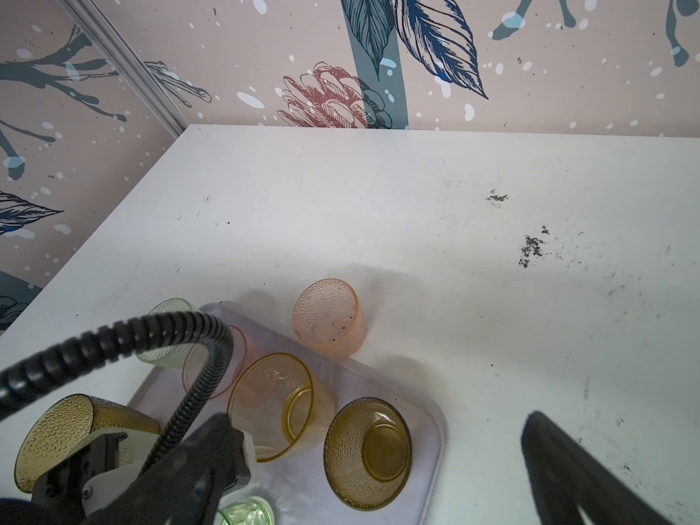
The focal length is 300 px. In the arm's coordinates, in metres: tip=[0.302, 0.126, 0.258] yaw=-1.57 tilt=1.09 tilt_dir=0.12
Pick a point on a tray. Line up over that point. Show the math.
Tray: pixel (293, 485)
Where the gripper would land: (431, 461)
Gap right in the picture ≈ -0.144 m
Gap up in the picture ≈ -0.017 m
Picture right, in the arm's axes = (cos(yaw), sin(yaw)) = (cos(-1.57), sin(-1.57)) = (0.001, -1.000)
Picture up, in the arm's axes = (-sin(yaw), cos(yaw)) = (1.000, 0.001)
Move = gap right × picture right + gap up × picture up = -0.144 × (0.001, -1.000) + (-0.017) × (1.000, 0.001) = (-0.017, 0.144) m
New position = tip + move = (0.302, 0.126) + (-0.017, 0.144) = (0.285, 0.270) m
Distance to move = √((-0.017)² + 0.144²) = 0.145 m
Lined up already (within 0.02 m)? 0.145 ≥ 0.02, so no
